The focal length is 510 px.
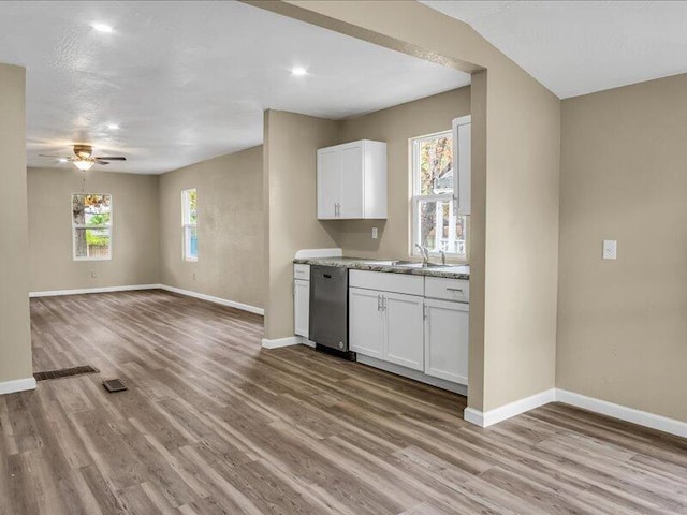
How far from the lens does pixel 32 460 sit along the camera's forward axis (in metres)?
2.78

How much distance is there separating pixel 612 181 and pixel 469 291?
1174 millimetres

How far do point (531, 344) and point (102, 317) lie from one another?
20.0ft

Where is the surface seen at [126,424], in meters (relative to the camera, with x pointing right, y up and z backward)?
(-1.40, -1.08, -3.31)

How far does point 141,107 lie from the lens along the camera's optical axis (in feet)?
17.1

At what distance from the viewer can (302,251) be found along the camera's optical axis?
5520 millimetres

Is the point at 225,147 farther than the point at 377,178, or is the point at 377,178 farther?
the point at 225,147

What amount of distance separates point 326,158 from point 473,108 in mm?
2449

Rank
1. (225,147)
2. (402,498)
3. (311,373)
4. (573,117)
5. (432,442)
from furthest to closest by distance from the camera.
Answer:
(225,147) > (311,373) > (573,117) > (432,442) > (402,498)

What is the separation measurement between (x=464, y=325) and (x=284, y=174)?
262cm

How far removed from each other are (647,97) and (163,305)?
739 cm

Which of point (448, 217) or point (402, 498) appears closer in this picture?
point (402, 498)

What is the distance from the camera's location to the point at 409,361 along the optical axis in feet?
13.7

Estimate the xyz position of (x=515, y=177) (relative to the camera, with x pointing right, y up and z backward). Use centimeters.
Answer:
(112, 52, -335)

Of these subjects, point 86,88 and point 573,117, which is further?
point 86,88

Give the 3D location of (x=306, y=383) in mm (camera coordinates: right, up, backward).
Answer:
(-300, -1023, -4160)

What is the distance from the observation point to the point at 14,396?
3.85m

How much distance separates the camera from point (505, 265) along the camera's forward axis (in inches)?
131

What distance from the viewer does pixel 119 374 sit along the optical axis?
4434mm

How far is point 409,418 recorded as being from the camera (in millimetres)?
3387

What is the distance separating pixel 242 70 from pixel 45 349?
3.65m

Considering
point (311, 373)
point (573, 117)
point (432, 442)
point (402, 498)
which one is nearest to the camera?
point (402, 498)

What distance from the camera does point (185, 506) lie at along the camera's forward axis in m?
2.30
